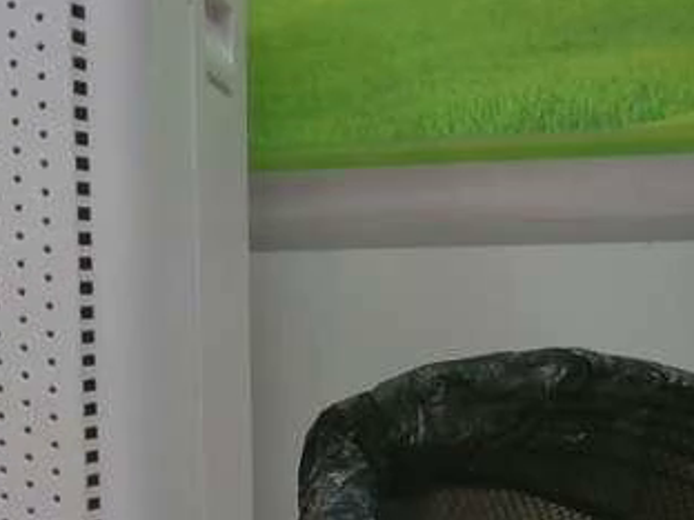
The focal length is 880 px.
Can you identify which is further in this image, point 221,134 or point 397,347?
point 397,347

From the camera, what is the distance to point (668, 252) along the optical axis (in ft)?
2.91

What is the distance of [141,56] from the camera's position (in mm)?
510

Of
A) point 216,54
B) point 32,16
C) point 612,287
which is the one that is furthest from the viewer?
point 612,287

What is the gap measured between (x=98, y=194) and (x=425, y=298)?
493 millimetres

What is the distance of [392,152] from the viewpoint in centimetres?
92.7

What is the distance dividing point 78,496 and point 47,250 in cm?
14.1

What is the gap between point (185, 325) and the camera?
1.869 feet

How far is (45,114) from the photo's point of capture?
48.0 centimetres

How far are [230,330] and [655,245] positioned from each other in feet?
1.47

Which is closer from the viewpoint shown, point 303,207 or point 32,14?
point 32,14

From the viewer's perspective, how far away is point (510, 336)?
2.960ft

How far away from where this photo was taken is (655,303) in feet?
2.91

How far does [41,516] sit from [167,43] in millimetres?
297

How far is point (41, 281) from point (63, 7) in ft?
0.49

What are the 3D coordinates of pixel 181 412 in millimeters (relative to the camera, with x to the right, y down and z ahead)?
(-108, 99, 555)

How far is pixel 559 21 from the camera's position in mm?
904

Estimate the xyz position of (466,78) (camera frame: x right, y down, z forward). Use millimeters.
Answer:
(117, -180, 917)

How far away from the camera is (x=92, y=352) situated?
0.48 meters

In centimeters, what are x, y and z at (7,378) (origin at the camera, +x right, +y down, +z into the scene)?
(-19.3, 6.7, 48.1)

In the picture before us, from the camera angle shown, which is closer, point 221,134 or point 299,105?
point 221,134

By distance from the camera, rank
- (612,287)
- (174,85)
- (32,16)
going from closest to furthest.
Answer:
(32,16)
(174,85)
(612,287)

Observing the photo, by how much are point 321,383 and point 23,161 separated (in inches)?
20.35
